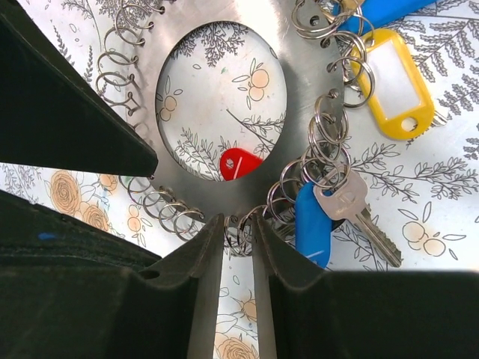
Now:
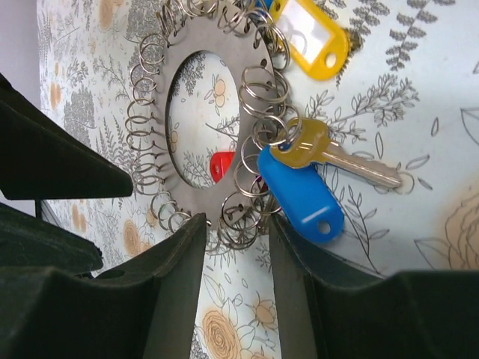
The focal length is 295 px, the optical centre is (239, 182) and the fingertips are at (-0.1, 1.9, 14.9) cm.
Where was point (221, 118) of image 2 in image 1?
[252, 113]
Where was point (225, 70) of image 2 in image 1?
[274, 64]
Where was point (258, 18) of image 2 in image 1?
[345, 41]
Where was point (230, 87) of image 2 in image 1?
[276, 86]
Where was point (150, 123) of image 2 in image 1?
[129, 68]
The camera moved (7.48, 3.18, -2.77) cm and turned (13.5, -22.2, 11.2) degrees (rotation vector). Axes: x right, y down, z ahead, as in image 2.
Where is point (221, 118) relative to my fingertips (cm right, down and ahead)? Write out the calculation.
In image 1: (252, 113)
Lens distortion: small
Without the rotation = (252, 113) rotated by (-13.5, 22.2, -11.2) degrees = (364, 168)
Shift in x = 364 - 221 = 143 px
Pixels from centre = 364 - 239 = 125 px
Depth = (focal length · move right - pixels from centre · move ahead) / shift = (295 · 7.48 - 125 · (-2.77)) / 143 = (2206.6 - (-346.25)) / 143 = 2552.85 / 143 = 17.9 cm
Right of the camera = (x - centre x) · depth / focal length = (221 - 239) · 17.9 / 295 = -1.1 cm
Down from the camera = (y - centre y) · depth / focal length = (118 - 182) · 17.9 / 295 = -3.9 cm
From the fingertips = (right, down, depth) - fingertips = (-1.1, -3.9, 17.9) - (-0.1, 1.9, 14.9) = (-1.0, -5.8, 3.0) cm
Between the fingers? no
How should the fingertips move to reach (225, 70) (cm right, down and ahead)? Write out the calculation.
In image 1: (274, 64)
Lens distortion: small
Without the rotation = (274, 64) rotated by (-13.5, 22.2, -11.2) degrees = (375, 115)
Shift in x = 375 - 225 = 150 px
Pixels from centre = 375 - 239 = 136 px
Depth = (focal length · move right - pixels from centre · move ahead) / shift = (295 · 7.48 - 136 · (-2.77)) / 150 = (2206.6 - (-376.72)) / 150 = 2583.32 / 150 = 17.2 cm
Right of the camera = (x - centre x) · depth / focal length = (225 - 239) · 17.2 / 295 = -0.8 cm
Down from the camera = (y - centre y) · depth / focal length = (70 - 182) · 17.2 / 295 = -6.5 cm
From the fingertips = (right, down, depth) - fingertips = (-0.8, -6.5, 17.2) - (-0.1, 1.9, 14.9) = (-0.7, -8.4, 2.3) cm
Between the fingers? no
